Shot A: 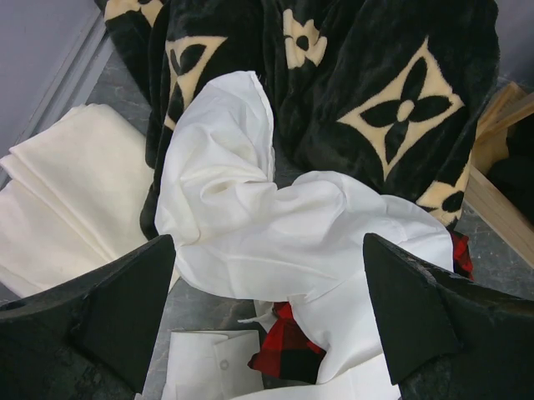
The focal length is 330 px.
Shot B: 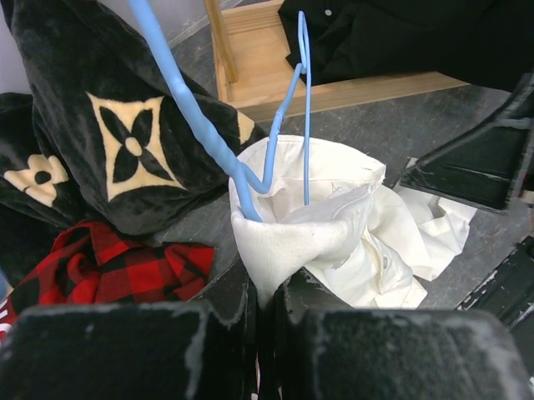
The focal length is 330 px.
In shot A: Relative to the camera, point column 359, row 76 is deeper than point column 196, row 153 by 8 centimeters.
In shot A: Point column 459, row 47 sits 39 centimeters from the camera.
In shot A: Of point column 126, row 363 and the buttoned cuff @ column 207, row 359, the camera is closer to point column 126, row 363.
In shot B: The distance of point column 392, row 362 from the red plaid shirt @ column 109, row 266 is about 46 centimeters.
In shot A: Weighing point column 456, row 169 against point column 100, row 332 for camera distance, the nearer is point column 100, row 332.
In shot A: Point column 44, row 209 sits 39 centimeters from the camera.
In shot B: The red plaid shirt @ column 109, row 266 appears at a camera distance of 42 centimeters.
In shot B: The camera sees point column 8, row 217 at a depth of 45 centimeters.
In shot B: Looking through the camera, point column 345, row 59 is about 48 centimeters away.
